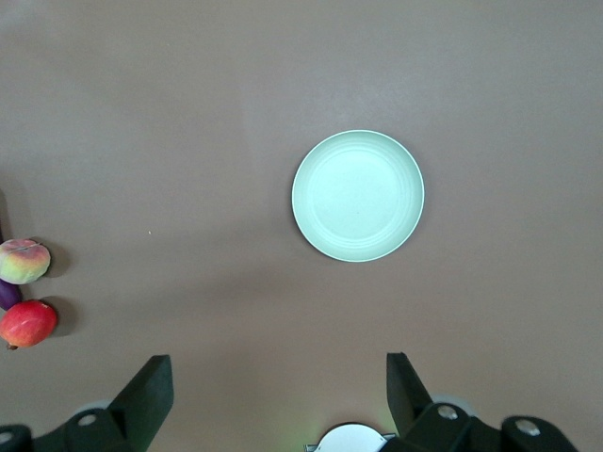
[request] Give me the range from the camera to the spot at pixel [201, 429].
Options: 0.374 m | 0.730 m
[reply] 0.730 m
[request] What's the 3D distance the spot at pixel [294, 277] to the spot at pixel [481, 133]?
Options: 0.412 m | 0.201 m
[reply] 0.412 m
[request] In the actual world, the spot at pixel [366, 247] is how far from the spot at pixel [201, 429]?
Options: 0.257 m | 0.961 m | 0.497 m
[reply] 0.497 m
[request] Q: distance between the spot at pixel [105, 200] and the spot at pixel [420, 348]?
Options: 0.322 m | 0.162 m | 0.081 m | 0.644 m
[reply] 0.644 m
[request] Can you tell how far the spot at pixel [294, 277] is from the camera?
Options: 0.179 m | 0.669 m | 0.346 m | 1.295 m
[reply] 0.669 m
